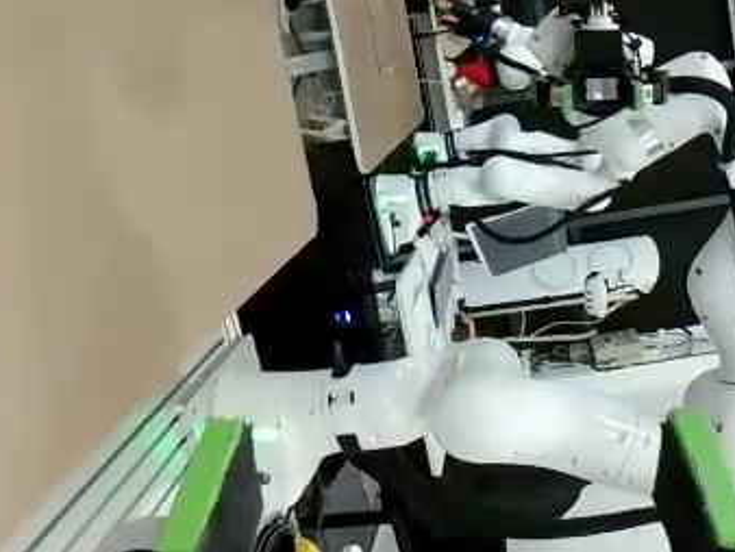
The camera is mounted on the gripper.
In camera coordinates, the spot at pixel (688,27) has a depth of 4.253 m.
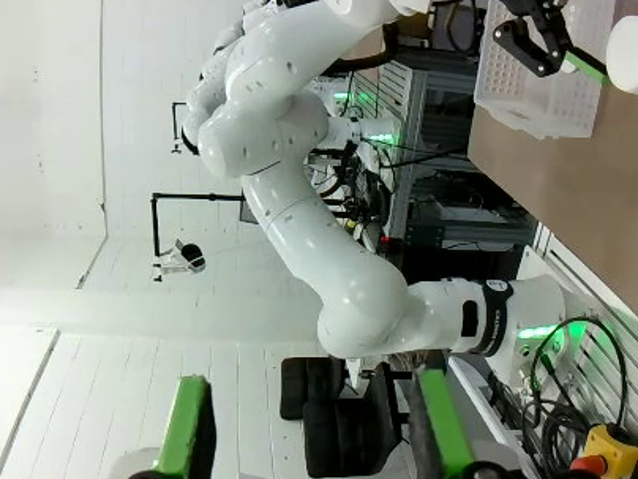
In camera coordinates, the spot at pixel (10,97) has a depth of 3.635 m.
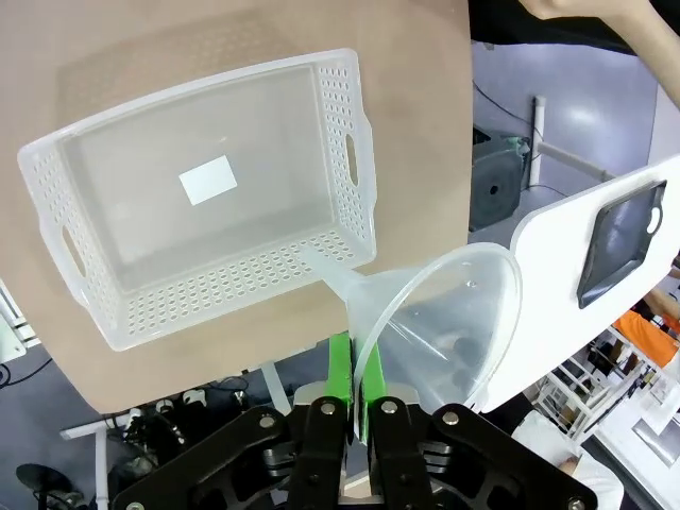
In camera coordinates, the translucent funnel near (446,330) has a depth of 0.183 m.
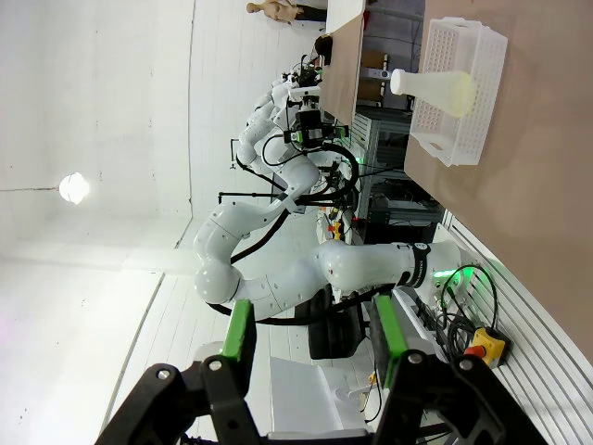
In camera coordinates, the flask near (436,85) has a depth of 0.550 m.
